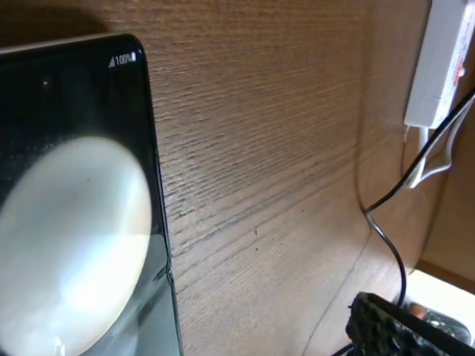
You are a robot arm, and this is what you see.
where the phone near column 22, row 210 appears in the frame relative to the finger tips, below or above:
above
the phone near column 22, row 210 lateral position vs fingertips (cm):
left: 4
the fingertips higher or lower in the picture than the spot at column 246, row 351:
higher
